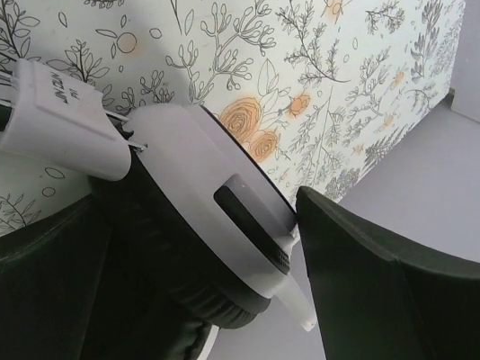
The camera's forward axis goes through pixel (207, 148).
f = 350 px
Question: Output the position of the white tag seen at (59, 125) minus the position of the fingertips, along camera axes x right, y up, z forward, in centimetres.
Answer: (-3.8, 2.5, -5.5)

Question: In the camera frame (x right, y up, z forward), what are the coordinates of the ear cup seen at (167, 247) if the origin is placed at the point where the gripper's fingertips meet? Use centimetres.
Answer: (-1.2, -1.4, -3.4)

